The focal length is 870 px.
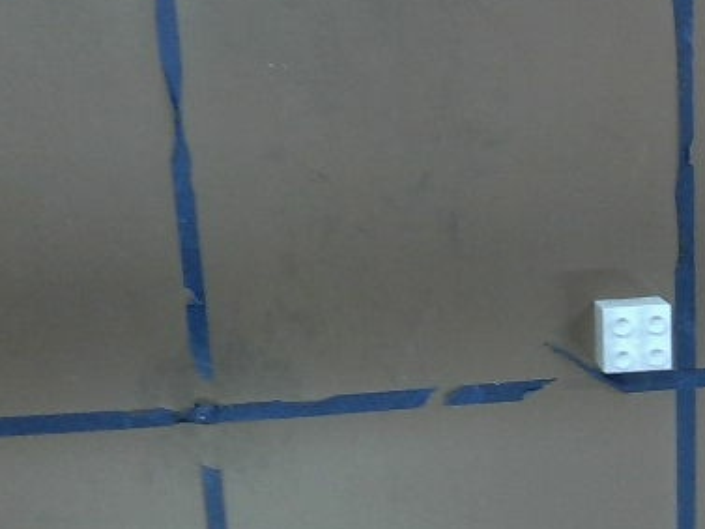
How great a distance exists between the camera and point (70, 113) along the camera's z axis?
418mm

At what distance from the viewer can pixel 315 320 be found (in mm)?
428

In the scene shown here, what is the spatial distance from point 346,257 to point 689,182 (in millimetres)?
168

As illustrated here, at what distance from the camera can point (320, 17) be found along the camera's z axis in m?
0.405

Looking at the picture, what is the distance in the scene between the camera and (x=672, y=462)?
1.410 feet

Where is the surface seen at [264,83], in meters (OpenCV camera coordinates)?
(-0.041, -0.085, 0.411)

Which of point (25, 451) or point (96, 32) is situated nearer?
point (96, 32)

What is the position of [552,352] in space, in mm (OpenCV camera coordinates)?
(99, 43, 424)

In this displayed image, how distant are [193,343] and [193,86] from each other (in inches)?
4.86

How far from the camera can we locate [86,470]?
0.447 meters

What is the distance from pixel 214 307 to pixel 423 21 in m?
0.169

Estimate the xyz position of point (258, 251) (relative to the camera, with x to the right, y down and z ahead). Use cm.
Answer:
(-4.5, -0.6, 42.4)

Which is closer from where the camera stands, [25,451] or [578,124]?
[578,124]

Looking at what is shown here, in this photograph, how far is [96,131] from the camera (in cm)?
41.9

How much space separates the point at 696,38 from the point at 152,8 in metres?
0.252

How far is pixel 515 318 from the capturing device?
0.422 m

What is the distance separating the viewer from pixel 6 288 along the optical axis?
0.434 metres

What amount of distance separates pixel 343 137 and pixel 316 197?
3.1 cm

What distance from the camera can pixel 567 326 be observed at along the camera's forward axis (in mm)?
422

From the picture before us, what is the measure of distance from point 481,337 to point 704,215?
122 millimetres
